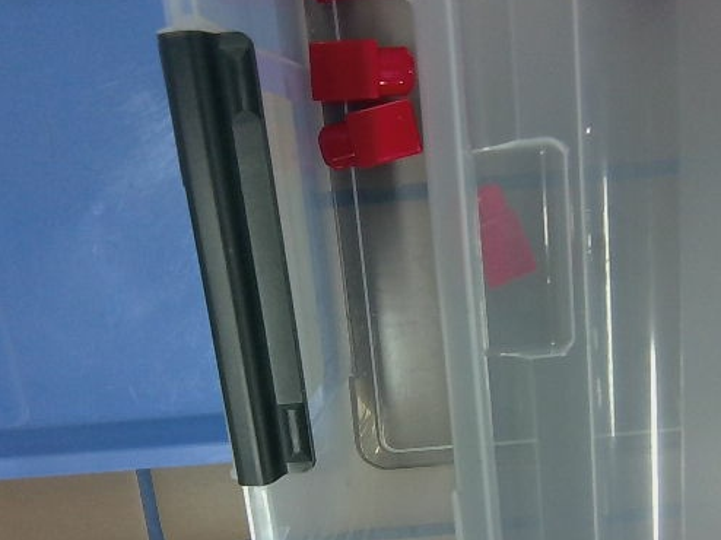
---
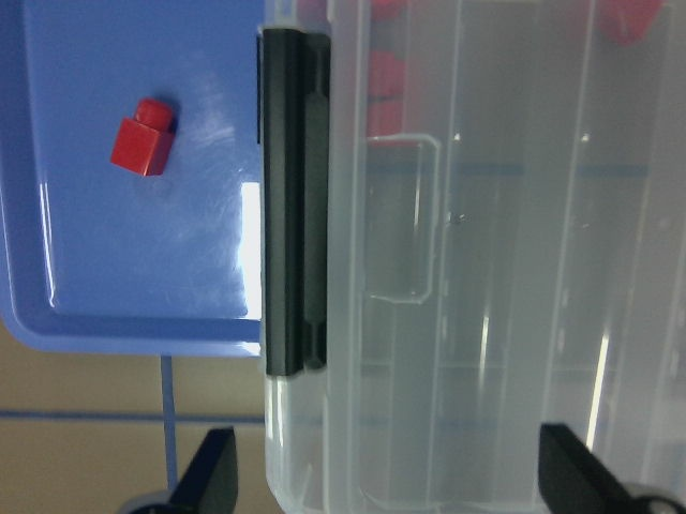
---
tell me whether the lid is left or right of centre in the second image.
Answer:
left
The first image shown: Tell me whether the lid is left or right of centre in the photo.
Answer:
right
